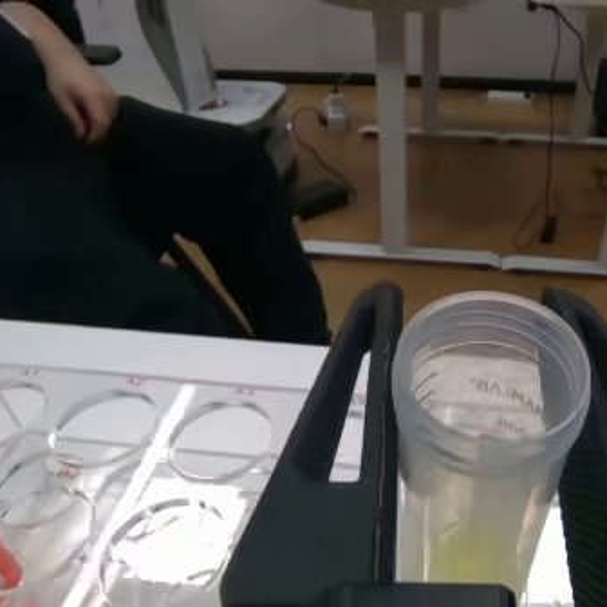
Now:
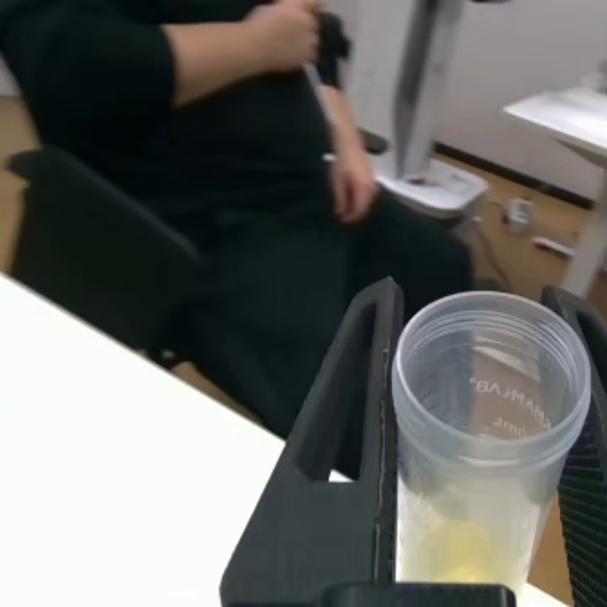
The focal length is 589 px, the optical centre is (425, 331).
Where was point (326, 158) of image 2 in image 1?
[39, 78]
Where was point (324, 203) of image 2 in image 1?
[54, 128]
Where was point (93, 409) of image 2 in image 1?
out of view
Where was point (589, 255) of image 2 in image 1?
[391, 109]
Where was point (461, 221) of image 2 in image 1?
[272, 133]
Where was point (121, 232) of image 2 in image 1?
out of view
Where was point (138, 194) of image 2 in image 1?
out of view
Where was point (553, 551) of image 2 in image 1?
hidden
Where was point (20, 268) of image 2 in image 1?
out of view
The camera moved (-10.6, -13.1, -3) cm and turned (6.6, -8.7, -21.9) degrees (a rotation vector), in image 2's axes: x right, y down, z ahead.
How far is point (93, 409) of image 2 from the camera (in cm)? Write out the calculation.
Same point in image 1: out of view, so can't triangulate
Estimated depth ≈ 37.9 cm
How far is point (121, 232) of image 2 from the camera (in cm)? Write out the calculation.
Same point in image 1: out of view, so can't triangulate
Estimated depth ≈ 65.4 cm
